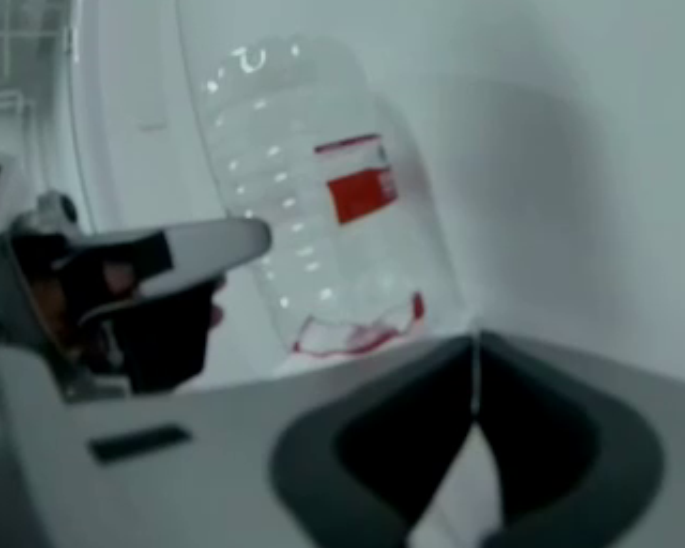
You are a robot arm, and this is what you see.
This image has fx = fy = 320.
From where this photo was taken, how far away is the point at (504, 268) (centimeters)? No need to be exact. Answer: I'd estimate 50 centimeters.
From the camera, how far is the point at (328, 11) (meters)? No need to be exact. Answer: Close to 0.50 meters.
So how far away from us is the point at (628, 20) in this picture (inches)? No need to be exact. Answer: 8 inches.
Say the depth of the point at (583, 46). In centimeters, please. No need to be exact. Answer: About 27 centimeters.
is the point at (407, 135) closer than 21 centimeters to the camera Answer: Nope
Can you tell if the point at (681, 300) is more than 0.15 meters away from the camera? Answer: Yep
